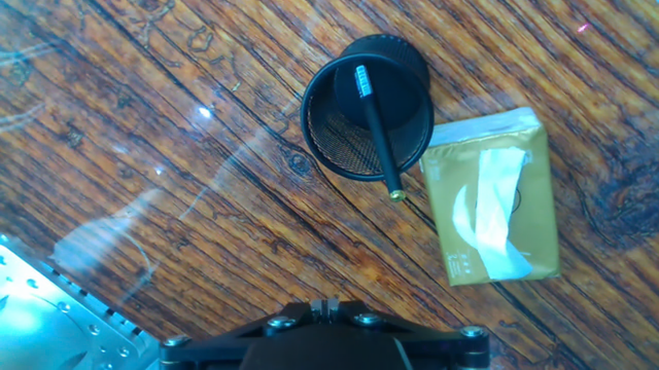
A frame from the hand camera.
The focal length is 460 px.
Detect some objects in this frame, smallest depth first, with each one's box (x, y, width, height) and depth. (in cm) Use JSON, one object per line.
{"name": "black mesh pen holder", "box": [301, 35, 132, 146], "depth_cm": 42.3}
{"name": "metal perforated plate", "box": [0, 234, 159, 136], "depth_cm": 58.7}

